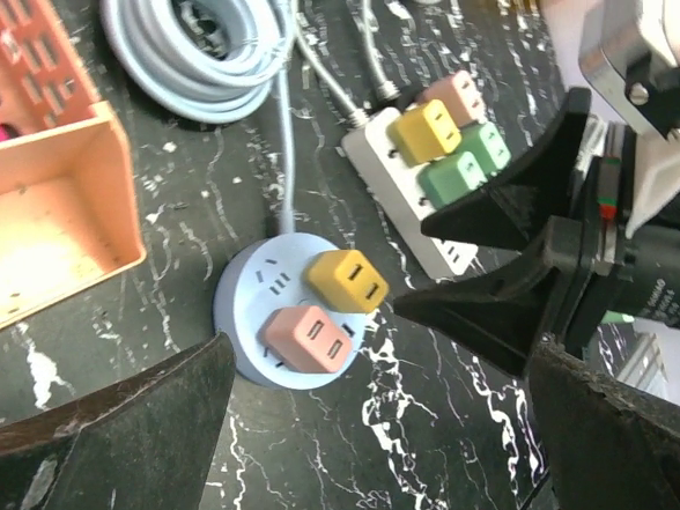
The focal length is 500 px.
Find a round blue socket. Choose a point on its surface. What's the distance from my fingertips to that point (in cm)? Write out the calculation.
Where the fingertips would meet: at (376, 342), depth ≈ 14.9 cm
Round blue socket: at (261, 286), depth ≈ 32.5 cm
Forward = object depth − fingertip depth = 32.5 − 14.9 = 17.6 cm
Right of the fingertips ≈ -7.7 cm
Down from the fingertips ≈ -1.5 cm
Distance = √(forward² + right² + down²) = √(17.6² + (-7.7)² + (-1.5)²) = 19.3 cm
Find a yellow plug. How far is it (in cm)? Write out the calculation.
Pixel: (344, 278)
Edge pixels: (321, 254), (373, 309)
Size in the image = √((373 − 321)² + (309 − 254)²) = 76 px
Real size ≈ 4.9 cm
Depth = focal length × real size / size in the image = 500 × 4.9 / 76 = 32.2 cm
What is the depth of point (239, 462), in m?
0.331
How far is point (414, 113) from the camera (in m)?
0.393
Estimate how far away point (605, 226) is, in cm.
19.0
